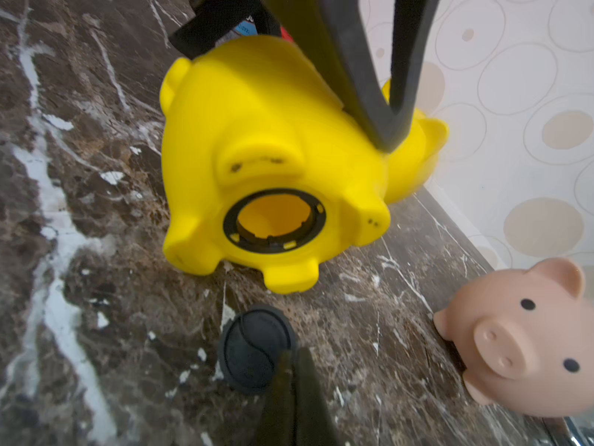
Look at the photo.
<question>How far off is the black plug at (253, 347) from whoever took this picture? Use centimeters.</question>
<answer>approximately 11.4cm</answer>
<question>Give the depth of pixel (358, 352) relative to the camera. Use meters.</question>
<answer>approximately 0.166m</answer>
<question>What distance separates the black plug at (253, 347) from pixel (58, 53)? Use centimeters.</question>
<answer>approximately 20.7cm</answer>
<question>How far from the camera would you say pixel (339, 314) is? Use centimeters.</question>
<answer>approximately 17.5cm</answer>
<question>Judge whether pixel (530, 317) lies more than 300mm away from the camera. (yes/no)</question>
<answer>no</answer>
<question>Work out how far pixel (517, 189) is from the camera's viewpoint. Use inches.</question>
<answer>approximately 18.5in</answer>
